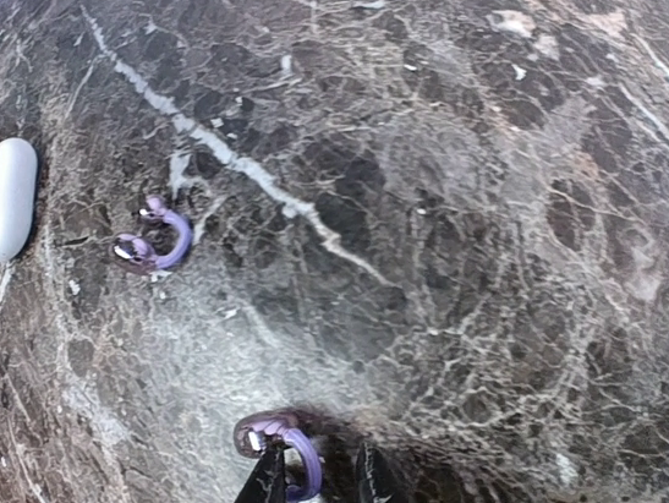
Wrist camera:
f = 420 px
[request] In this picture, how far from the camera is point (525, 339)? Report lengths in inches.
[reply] I'd estimate 3.8 inches.
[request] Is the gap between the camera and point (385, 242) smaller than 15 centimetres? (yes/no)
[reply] Yes.
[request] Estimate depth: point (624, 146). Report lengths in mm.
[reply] The camera is 100 millimetres from point (624, 146).
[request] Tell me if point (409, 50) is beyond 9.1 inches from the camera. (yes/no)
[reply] No.
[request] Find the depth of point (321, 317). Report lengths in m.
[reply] Approximately 0.115 metres.
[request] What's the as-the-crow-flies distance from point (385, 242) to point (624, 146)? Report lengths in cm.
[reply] Straight line: 7.8 centimetres.
